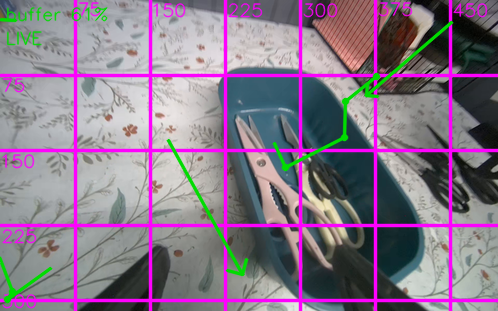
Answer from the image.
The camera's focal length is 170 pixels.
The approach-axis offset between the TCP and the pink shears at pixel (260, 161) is 129 mm.
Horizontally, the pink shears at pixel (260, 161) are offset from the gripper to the right.
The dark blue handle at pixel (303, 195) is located 131 mm from the end effector's fingertips.
